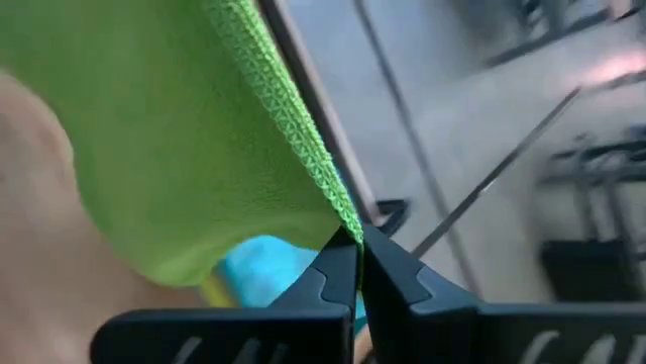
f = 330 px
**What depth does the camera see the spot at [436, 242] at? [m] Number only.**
2.04

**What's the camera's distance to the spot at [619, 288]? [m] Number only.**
2.54

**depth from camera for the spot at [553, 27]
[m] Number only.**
2.63

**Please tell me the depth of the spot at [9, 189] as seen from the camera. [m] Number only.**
0.27

